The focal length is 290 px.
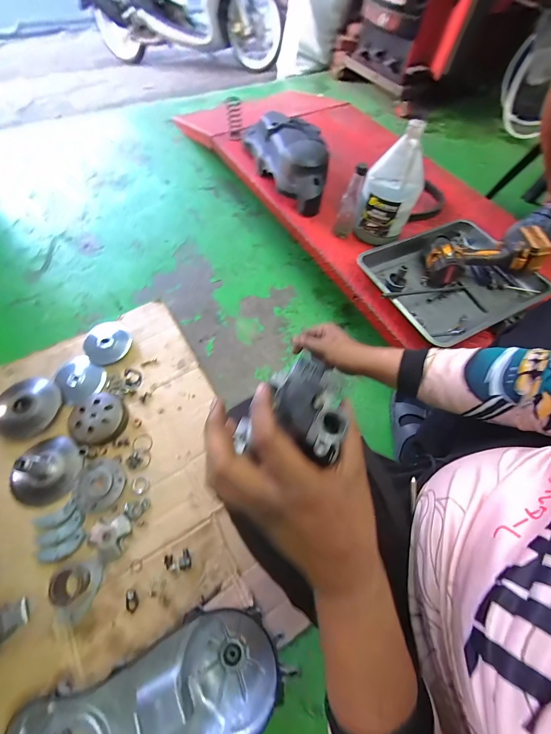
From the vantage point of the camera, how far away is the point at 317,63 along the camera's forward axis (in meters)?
1.76

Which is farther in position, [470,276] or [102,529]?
[470,276]

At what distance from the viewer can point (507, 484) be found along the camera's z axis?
0.27 meters

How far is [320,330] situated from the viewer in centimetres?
51.7

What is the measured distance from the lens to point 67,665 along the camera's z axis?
20.80 inches

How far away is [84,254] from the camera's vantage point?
1024 mm

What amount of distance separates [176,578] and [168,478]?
0.20 meters

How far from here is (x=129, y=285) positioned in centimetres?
95.1

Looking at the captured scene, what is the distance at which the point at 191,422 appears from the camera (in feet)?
2.42

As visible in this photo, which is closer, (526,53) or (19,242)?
(19,242)

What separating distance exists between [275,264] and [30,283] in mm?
830

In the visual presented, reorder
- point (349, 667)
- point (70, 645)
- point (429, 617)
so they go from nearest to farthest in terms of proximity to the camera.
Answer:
point (349, 667)
point (429, 617)
point (70, 645)

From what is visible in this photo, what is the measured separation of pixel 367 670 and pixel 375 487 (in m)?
0.14

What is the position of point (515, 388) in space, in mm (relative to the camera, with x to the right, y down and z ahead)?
(303, 27, 362)

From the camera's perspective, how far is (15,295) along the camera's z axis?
3.080 ft

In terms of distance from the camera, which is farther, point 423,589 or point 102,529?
point 102,529

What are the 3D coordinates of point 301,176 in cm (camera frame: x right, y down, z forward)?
(8.0, -58.1, 87.3)

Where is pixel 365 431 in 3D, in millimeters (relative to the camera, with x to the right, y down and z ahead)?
(239, 171, 760)

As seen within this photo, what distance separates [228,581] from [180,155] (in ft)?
5.52

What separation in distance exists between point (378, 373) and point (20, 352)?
97.9cm

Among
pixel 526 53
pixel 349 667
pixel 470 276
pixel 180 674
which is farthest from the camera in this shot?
pixel 526 53

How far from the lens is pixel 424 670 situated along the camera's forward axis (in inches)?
10.45

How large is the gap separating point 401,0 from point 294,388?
7.165 ft
